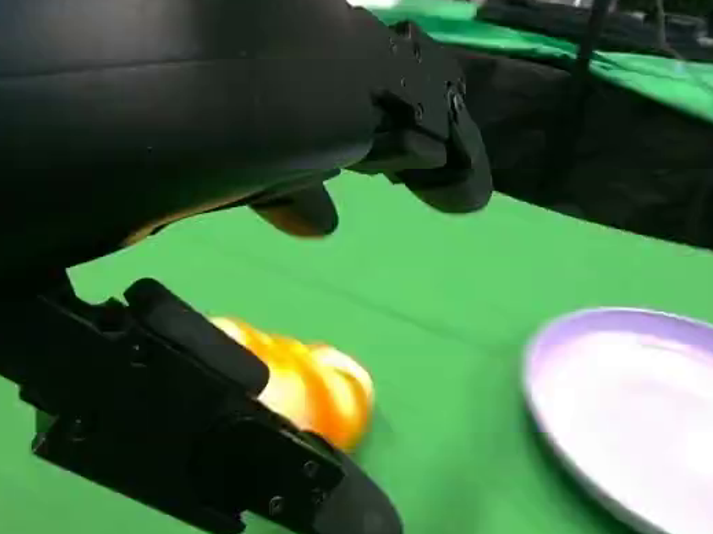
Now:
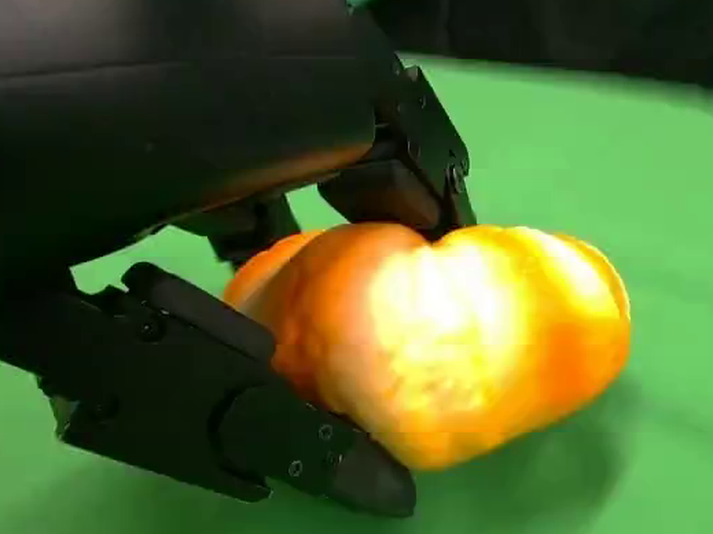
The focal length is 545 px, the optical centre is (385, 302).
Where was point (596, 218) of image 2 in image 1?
[397, 278]
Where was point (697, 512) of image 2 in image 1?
[432, 450]
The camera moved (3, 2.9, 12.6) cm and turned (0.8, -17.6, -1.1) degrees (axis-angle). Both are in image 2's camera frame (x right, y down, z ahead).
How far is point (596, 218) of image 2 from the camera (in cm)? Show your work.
Same point in image 1: (397, 278)
Lens distortion: small
Corrected for the turn = (397, 278) rotated by (-0.8, 17.6, 1.1) degrees = (572, 286)
Disparity in y = 286 - 218 = 68 px
Pixels from centre = 286 - 302 = -16 px
Depth = (focal length * move down - pixels from centre * move ahead) / disparity = (545 * 2.9 - (-16) * 12.6) / 68 = (1580.5 - (-201.6)) / 68 = 1782.1 / 68 = 26.2 cm
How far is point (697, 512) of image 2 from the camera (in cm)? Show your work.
Same point in image 1: (432, 450)
Lens distortion: small
Corrected for the turn = (432, 450) rotated by (-0.8, 17.6, 1.1) degrees = (608, 473)
Disparity in x = 608 - 697 = -89 px
Pixels from centre = 608 - 385 = 223 px
Depth = (focal length * move right - pixels from centre * move ahead) / disparity = (545 * 3 - 223 * 12.6) / (-89) = (1635 - 2809.8) / (-89) = -1174.8 / (-89) = 13.2 cm
